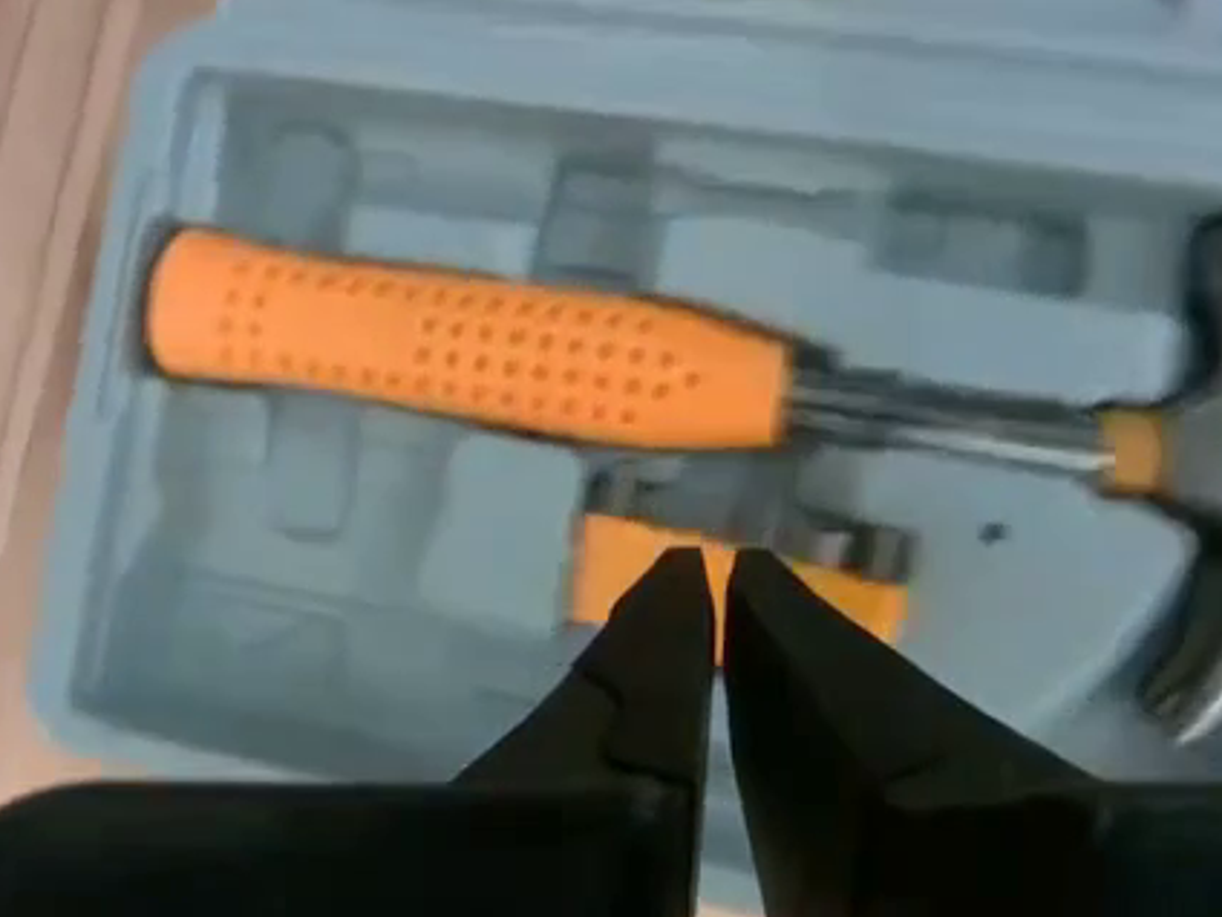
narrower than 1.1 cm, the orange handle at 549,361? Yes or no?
no
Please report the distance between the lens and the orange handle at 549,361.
0.143 m
